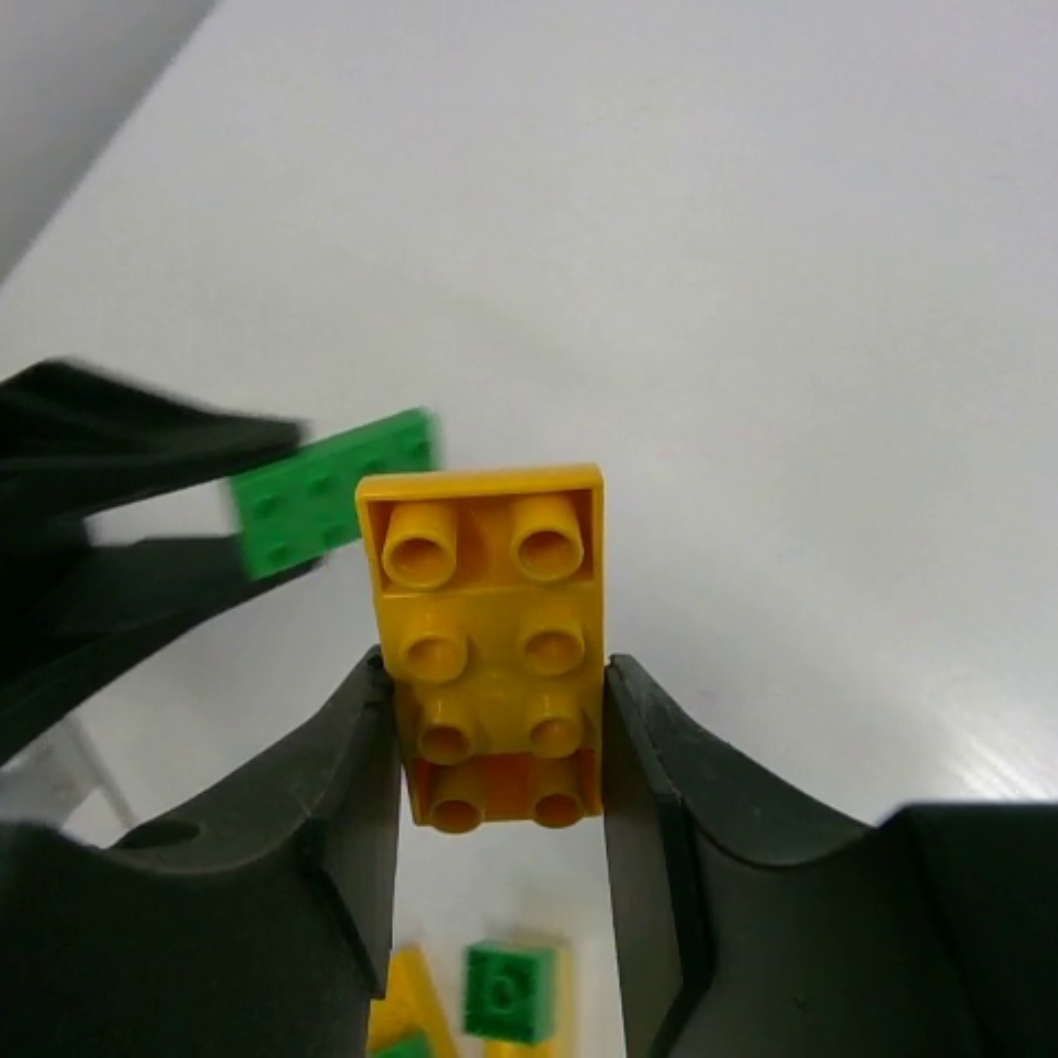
The estimated width of the yellow lego at (483,556) is 3.1 cm.
